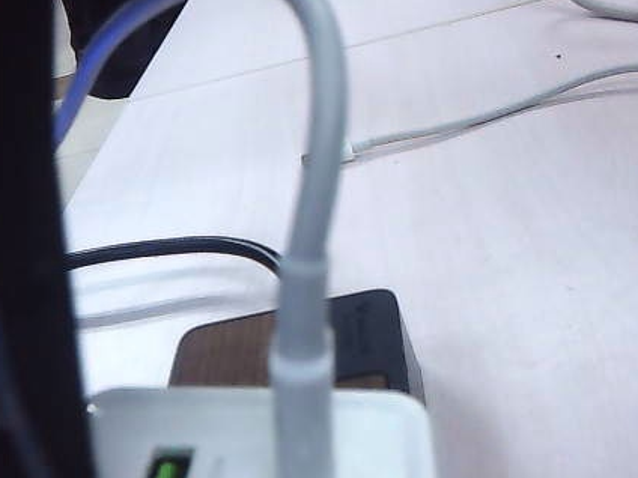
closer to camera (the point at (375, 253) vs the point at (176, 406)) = the point at (176, 406)
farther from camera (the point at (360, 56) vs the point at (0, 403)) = the point at (360, 56)
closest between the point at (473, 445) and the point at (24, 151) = the point at (24, 151)
